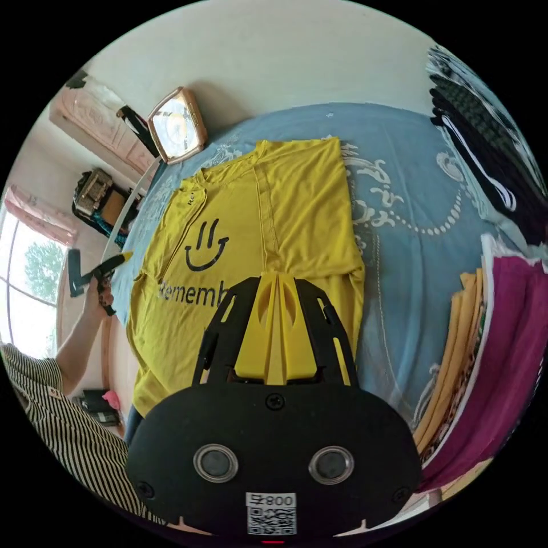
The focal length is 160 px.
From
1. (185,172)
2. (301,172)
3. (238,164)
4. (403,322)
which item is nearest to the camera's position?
(403,322)

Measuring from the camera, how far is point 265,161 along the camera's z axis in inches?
13.02

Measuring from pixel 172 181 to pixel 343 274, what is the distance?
2.776ft

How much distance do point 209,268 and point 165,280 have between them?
0.556 ft

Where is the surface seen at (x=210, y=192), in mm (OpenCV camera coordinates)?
(-187, -245, 398)

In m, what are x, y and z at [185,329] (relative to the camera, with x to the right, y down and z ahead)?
(-0.190, 0.108, 0.295)

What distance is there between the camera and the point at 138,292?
41.4cm

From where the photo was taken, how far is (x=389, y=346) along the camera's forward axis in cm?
16.5

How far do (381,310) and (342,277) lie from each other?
0.072 metres

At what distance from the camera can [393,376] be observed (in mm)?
151

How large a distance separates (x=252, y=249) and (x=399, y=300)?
0.817 feet

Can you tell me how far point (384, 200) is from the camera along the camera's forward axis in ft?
0.714

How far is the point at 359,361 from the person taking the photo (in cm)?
17.6

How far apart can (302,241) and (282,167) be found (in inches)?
7.97

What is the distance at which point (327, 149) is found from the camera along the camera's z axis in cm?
27.6

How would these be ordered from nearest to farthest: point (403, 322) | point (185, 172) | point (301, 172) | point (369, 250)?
point (403, 322), point (369, 250), point (301, 172), point (185, 172)

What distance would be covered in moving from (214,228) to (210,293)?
0.152 metres

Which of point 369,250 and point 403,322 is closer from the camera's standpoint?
point 403,322

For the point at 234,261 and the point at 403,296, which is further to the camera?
the point at 234,261

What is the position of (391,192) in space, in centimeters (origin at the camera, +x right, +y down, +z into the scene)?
(20.7, -15.4, 21.5)

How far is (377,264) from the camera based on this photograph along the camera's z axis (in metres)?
0.201

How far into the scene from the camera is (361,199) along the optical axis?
235mm
